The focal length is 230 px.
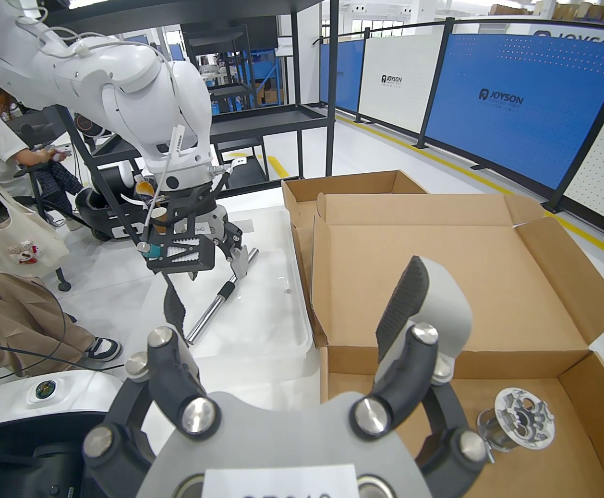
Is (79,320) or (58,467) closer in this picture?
(58,467)

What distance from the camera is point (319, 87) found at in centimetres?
292.8

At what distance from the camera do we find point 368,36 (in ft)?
7.384

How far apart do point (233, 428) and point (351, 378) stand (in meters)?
0.275

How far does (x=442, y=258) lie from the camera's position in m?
0.331

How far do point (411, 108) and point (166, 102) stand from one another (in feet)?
8.289

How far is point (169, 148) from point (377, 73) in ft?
9.073

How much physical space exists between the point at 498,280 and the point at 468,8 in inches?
187.19

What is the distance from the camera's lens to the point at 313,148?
7.814ft

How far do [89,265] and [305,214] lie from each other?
1.536 meters

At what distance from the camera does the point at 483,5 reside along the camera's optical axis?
8.956 ft

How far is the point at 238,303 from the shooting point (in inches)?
15.28

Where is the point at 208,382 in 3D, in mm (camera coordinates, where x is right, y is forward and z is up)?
(-122, 298, -173)

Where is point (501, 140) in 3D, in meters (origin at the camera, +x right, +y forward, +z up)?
(1.465, 1.636, 0.791)

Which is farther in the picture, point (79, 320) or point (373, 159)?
point (373, 159)

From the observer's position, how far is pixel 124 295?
118.0 centimetres

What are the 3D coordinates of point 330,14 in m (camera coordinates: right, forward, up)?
(0.073, 0.549, 0.602)

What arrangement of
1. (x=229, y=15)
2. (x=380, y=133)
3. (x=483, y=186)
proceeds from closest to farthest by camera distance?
(x=229, y=15) < (x=483, y=186) < (x=380, y=133)

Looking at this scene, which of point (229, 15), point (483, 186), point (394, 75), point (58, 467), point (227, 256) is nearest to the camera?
point (227, 256)

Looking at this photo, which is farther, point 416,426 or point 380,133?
point 380,133

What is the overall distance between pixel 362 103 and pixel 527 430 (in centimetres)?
308.8

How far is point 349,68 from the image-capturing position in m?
2.555

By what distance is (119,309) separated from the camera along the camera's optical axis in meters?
1.121
